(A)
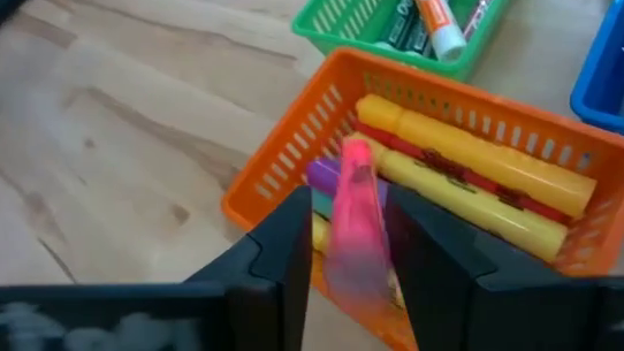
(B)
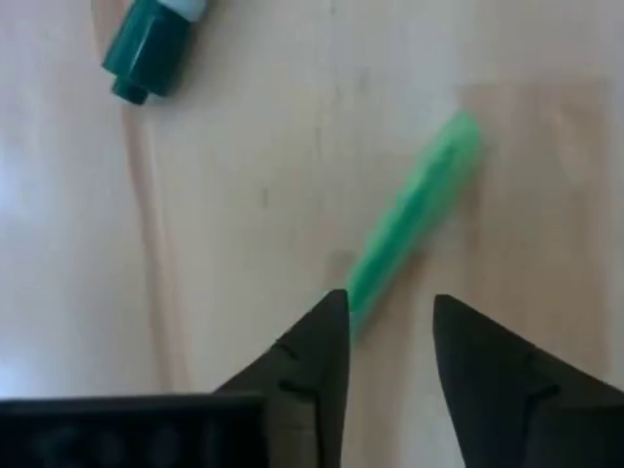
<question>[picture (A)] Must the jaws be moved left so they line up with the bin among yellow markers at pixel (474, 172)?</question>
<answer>no</answer>
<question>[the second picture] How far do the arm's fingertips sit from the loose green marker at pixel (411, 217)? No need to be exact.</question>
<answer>Around 31 mm to the loose green marker at pixel (411, 217).</answer>
